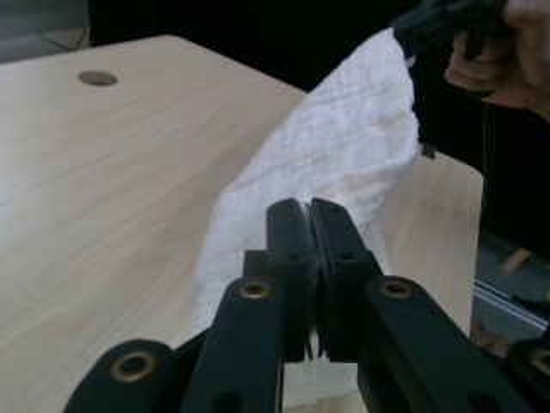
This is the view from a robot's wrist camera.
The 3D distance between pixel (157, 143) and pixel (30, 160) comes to 124mm.
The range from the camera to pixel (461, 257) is 390mm.
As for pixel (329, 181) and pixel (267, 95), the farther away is pixel (267, 95).
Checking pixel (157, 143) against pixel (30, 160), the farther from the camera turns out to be pixel (157, 143).
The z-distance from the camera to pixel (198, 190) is 369mm.
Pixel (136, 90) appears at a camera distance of 497mm.
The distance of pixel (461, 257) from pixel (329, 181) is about 292mm.
